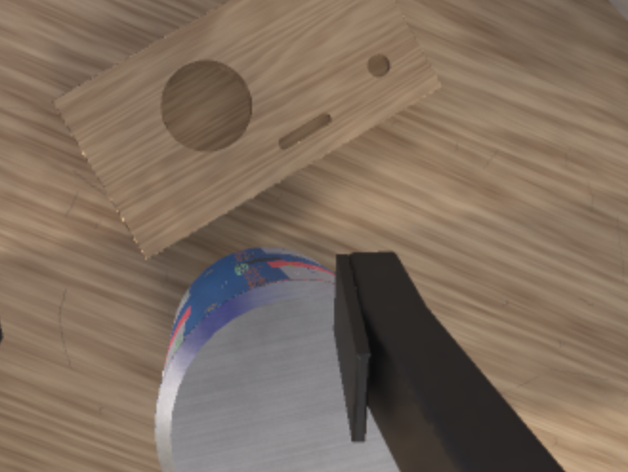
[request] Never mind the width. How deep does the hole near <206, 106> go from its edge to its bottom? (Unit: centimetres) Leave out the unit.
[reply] 1.4
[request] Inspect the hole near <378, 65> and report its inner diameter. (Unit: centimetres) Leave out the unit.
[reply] 0.9
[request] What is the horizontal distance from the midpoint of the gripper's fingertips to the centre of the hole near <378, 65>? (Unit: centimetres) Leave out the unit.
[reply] 9.7
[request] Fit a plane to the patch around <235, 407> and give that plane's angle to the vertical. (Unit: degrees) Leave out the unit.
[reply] 90
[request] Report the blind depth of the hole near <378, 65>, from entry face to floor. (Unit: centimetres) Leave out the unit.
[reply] 0.4
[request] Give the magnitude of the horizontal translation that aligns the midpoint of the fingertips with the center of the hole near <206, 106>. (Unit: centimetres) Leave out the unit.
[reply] 5.0
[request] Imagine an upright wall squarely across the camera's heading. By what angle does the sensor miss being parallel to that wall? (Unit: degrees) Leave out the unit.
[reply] 80
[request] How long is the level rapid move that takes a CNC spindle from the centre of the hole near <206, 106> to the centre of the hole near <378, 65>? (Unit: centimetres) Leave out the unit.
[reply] 6.5
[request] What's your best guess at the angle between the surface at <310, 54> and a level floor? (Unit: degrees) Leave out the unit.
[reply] 0
